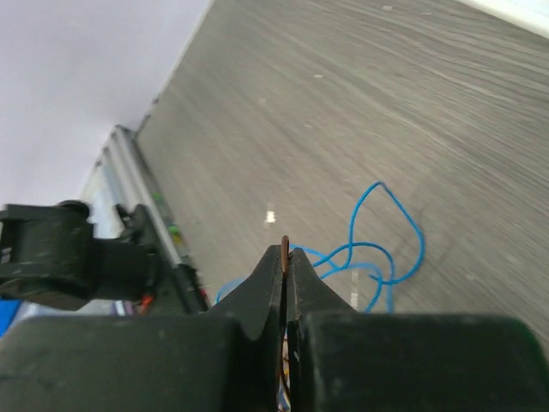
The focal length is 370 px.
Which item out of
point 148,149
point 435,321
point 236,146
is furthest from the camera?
point 148,149

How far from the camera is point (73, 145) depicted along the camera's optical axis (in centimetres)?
61.9

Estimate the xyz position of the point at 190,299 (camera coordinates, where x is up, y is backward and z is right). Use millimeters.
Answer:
(-91, -364, -82)

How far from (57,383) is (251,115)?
0.36 meters

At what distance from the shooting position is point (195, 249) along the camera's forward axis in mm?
386

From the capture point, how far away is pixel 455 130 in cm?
22.1

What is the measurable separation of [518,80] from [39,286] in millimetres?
380

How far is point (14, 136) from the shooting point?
571 mm

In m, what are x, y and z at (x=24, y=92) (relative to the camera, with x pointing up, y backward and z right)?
(0.162, -0.544, -0.356)

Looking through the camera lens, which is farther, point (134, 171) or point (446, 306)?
point (134, 171)

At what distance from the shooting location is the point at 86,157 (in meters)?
0.64

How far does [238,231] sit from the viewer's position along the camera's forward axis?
34.5 centimetres

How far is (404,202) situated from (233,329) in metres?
0.21

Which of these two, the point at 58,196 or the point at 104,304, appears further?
the point at 58,196

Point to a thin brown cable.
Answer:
[284, 245]

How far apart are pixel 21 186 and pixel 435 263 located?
0.65 meters

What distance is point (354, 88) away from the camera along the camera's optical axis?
0.29m

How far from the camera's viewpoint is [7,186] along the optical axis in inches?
23.95
